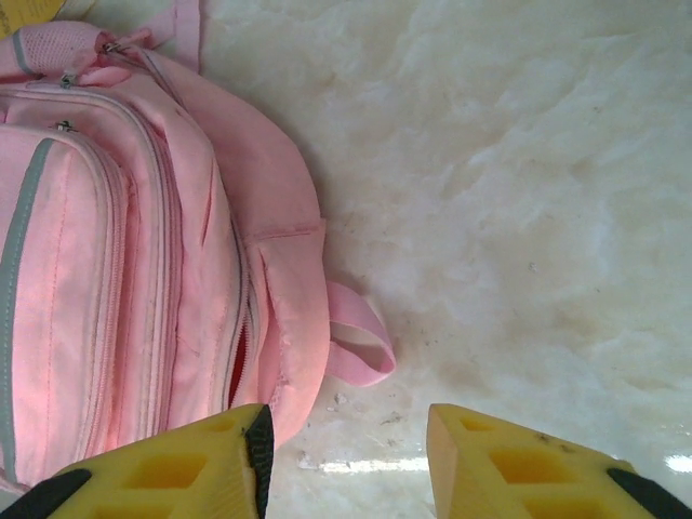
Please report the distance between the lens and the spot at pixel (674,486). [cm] approximately 21.2 cm
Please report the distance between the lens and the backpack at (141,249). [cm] approximately 22.1 cm
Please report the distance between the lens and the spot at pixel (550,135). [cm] approximately 23.3 cm
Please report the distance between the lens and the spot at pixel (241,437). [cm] approximately 7.5 cm
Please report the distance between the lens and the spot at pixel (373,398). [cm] approximately 28.0 cm
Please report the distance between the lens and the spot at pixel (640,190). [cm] approximately 21.6 cm
